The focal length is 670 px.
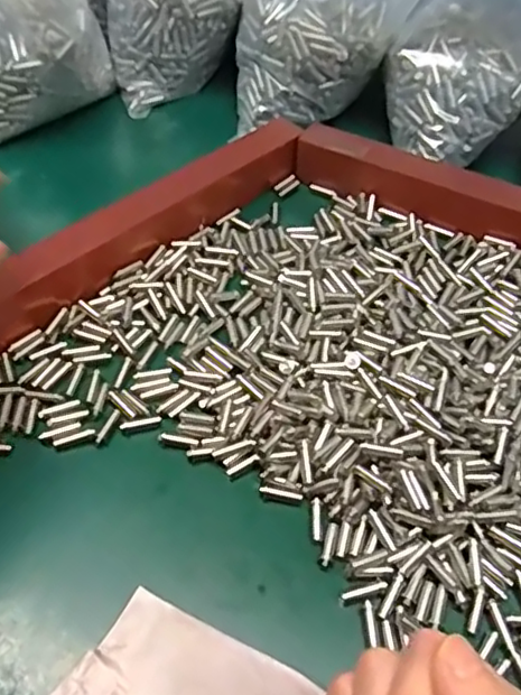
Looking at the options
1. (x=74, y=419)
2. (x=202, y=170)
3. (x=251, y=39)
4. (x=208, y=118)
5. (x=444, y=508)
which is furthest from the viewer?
(x=208, y=118)

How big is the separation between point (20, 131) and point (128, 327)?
21.7 cm

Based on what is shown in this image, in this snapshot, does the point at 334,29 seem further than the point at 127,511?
Yes

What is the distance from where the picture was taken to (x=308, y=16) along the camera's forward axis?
0.472 m

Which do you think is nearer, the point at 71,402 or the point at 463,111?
the point at 71,402

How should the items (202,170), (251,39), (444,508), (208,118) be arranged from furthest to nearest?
(208,118), (251,39), (202,170), (444,508)

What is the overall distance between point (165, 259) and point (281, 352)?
102 mm

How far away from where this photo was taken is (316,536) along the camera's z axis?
0.321 metres

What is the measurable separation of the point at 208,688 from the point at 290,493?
9.1cm

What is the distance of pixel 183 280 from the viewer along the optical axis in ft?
1.369

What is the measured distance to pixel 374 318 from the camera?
39.1 centimetres

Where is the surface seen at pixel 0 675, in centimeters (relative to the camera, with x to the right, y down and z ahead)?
(-10.5, 13.2, 28.4)

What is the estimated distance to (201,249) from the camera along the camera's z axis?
1.418 ft

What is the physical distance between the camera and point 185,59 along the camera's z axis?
527 millimetres

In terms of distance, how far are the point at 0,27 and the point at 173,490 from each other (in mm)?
346

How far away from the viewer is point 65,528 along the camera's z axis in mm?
325

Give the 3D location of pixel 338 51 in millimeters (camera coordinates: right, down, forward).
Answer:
(57, -216, 471)

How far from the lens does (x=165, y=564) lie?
315 millimetres

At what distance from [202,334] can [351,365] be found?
0.090 meters

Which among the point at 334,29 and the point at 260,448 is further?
the point at 334,29

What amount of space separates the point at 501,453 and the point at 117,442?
0.195 metres

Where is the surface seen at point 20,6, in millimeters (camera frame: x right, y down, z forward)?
(-173, -247, 473)

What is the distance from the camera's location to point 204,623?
0.970 feet
